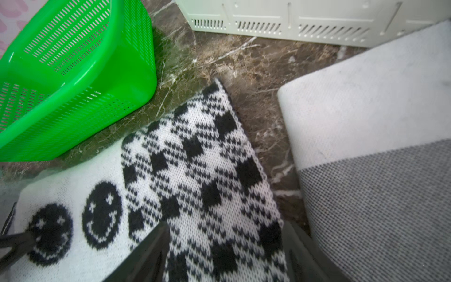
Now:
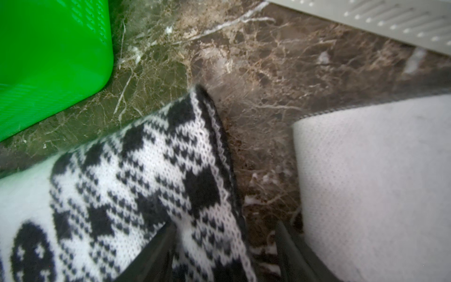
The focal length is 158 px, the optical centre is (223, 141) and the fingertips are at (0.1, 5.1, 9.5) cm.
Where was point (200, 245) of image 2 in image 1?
[226, 156]
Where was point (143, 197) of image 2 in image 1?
[187, 139]
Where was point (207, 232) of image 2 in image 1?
[230, 147]
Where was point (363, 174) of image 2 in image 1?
[318, 105]
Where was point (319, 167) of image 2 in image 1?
[293, 107]
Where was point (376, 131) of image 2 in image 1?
[320, 82]
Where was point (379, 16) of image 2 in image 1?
[315, 33]
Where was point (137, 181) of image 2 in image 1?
[183, 130]
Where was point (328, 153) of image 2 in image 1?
[296, 98]
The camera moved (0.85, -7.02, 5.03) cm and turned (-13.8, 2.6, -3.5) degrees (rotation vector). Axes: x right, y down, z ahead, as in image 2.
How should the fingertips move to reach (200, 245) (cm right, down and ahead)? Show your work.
Match in image 1: (226, 156)
Lens distortion: small
With the camera's turn undone = (226, 156) rotated by (13.8, -2.6, 3.5) degrees = (219, 118)
Parallax in y = 118 - 245 = -127 px
Pixels from centre = 118 - 141 = -23 px
Depth = (focal length * move down - pixels from centre * move ahead) / parallax = (158 * (-7.02) - (-23) * 5.03) / (-127) = (-1109.16 - (-115.69)) / (-127) = -993.47 / (-127) = 7.8 cm
Right of the camera: about -1.1 cm
Down from the camera: about 4.8 cm
From the fingertips = (right, down, depth) - fingertips = (-1.1, 4.8, 7.8) - (0.1, 5.1, 9.5) = (-1.2, -0.3, -1.7) cm
Would the fingertips close on that exact spot? yes
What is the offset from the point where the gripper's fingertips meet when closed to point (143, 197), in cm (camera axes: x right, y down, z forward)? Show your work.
Match in image 1: (187, 139)
Lens distortion: small
With the camera's turn undone = (187, 139) rotated by (13.8, -2.6, 3.5) degrees = (179, 97)
Parallax in y = 97 - 197 = -100 px
Pixels from centre = 97 - 141 = -44 px
Depth = (focal length * move down - pixels from centre * move ahead) / parallax = (158 * (-7.02) - (-44) * 5.03) / (-100) = (-1109.16 - (-221.32)) / (-100) = -887.84 / (-100) = 8.9 cm
Right of the camera: about -4.5 cm
Down from the camera: about 2.9 cm
From the fingertips = (right, down, depth) - fingertips = (-4.5, 2.9, 8.9) - (0.1, 5.1, 9.5) = (-4.6, -2.2, -0.6) cm
Would the fingertips close on that exact spot? no
